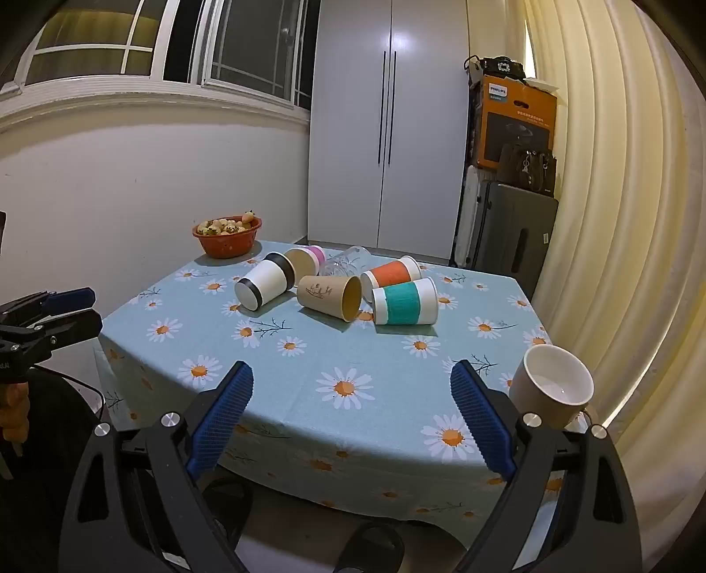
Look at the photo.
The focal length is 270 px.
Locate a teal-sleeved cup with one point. (405, 302)
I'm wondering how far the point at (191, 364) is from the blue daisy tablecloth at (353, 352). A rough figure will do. 222 millimetres.
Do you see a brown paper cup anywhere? Yes.
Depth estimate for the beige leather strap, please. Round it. Not in the image.
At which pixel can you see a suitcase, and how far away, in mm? (512, 233), 1088 millimetres
